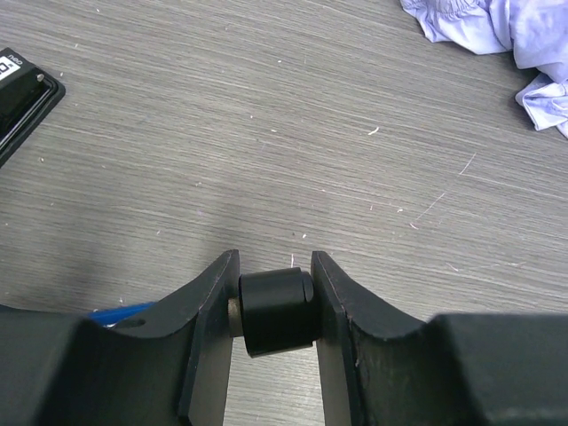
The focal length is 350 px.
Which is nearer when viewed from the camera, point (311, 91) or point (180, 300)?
point (180, 300)

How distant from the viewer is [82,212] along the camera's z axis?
0.851 ft

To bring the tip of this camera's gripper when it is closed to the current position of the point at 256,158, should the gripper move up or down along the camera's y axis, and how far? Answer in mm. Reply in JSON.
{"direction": "up", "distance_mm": 66}

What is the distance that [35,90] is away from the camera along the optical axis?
252mm

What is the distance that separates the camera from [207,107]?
286mm

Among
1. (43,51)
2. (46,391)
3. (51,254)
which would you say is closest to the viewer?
(46,391)

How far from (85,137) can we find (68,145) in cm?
1.4

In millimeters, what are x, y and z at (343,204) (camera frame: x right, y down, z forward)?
(54, -10, 291)

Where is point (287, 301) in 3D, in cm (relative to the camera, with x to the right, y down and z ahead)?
(0.3, 2.8, 11.4)

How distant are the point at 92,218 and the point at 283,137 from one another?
0.162 m

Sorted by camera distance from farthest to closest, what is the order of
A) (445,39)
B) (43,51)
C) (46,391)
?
(445,39)
(43,51)
(46,391)

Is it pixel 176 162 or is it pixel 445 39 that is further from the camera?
pixel 445 39

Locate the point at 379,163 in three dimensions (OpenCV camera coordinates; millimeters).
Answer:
(87, -46, 302)

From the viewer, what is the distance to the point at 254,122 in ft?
0.952

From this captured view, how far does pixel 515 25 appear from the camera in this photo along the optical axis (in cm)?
30.0

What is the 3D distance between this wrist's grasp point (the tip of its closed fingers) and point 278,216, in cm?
13.3

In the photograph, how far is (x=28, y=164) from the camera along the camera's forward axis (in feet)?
0.848

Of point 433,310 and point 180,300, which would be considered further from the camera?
point 433,310

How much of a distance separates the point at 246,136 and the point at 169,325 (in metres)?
0.233

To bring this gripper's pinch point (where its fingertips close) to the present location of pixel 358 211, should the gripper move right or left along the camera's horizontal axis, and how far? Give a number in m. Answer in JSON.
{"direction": "right", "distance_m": 0.069}

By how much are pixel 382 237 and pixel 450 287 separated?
0.073m

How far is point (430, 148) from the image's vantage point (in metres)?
0.311

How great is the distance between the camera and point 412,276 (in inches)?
11.43

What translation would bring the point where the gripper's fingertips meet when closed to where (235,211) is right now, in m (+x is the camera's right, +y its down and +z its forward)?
(-0.032, -0.022, 0.127)

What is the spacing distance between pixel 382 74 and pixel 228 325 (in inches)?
11.58

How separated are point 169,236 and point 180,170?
5.2 centimetres

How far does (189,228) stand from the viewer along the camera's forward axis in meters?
0.269
